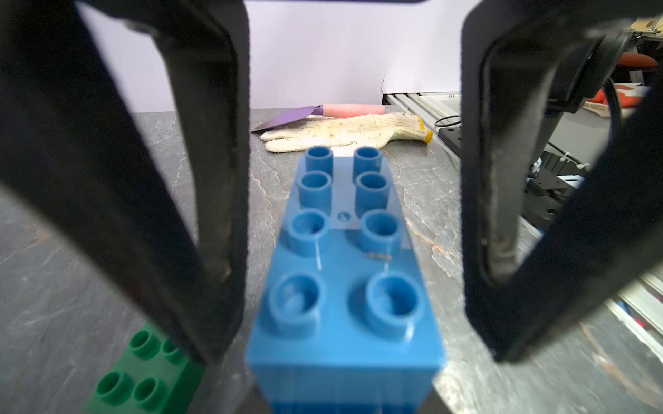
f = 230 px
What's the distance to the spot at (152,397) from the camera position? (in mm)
About 92 mm
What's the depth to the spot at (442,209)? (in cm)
About 21.5 cm
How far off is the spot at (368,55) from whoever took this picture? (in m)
About 0.482 m
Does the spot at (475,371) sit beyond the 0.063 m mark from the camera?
Yep
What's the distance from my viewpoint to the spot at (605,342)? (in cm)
About 12.9 cm
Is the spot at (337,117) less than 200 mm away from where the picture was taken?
Nope
